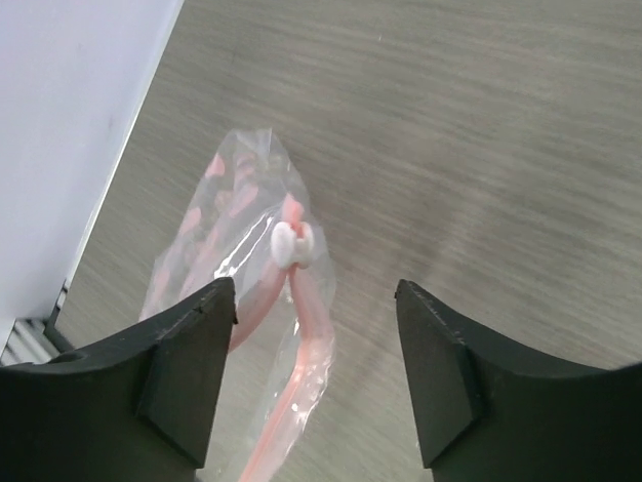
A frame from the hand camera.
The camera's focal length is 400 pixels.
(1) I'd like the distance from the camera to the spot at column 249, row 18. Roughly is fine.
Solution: Approx. 44 centimetres
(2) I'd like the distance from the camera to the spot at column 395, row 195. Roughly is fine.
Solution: Approx. 35 centimetres
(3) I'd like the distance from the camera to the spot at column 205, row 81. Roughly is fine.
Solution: Approx. 46 centimetres
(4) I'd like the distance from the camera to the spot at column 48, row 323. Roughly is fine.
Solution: Approx. 58 centimetres
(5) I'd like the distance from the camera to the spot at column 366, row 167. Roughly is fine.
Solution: Approx. 37 centimetres
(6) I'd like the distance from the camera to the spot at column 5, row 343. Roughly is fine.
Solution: Approx. 59 centimetres
